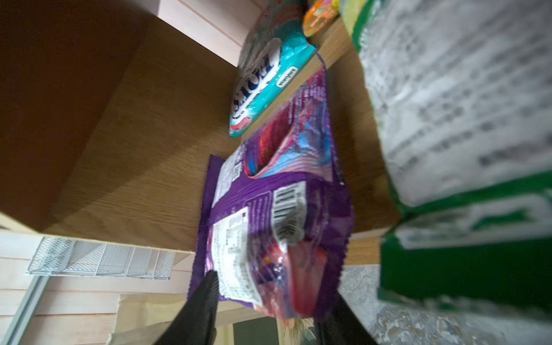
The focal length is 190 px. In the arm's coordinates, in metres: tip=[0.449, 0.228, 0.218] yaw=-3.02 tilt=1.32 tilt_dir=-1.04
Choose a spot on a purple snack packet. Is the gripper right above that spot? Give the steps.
Purple snack packet: pixel (269, 209)
Going straight down, the gripper lands at: (260, 279)
Error right in the image: about 0.023 m
Error up in the image: about 0.023 m
Image right, in the arm's axes = (cos(yaw), sin(yaw)) = (cos(-3.02), sin(-3.02)) = (-0.993, -0.121)
Image up, in the arm's axes = (-sin(yaw), cos(yaw)) = (0.121, -0.993)
Move = error right * image right + error up * image up = 0.023 * (-0.993, -0.121) + 0.023 * (0.121, -0.993) = (-0.020, -0.026) m
New position = tip + move = (0.449, 0.228) + (-0.020, -0.026) = (0.429, 0.202) m
Length of the move = sqrt((-0.020)^2 + (-0.026)^2) = 0.033 m
Lined up (within 0.02 m)? 0.033 >= 0.02, so no
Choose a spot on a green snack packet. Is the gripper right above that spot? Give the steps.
Green snack packet: pixel (463, 149)
Going straight down, the gripper lands at: (260, 279)
Error right in the image: about 0.086 m
Error up in the image: about 0.015 m
Image right, in the arm's axes = (cos(yaw), sin(yaw)) = (cos(-3.02), sin(-3.02)) = (-0.993, -0.121)
Image up, in the arm's axes = (-sin(yaw), cos(yaw)) = (0.121, -0.993)
Move = error right * image right + error up * image up = 0.086 * (-0.993, -0.121) + 0.015 * (0.121, -0.993) = (-0.084, -0.025) m
New position = tip + move = (0.449, 0.228) + (-0.084, -0.025) = (0.365, 0.203) m
Length of the move = sqrt((-0.084)^2 + (-0.025)^2) = 0.088 m
Lined up (within 0.02 m)? 0.088 >= 0.02, so no
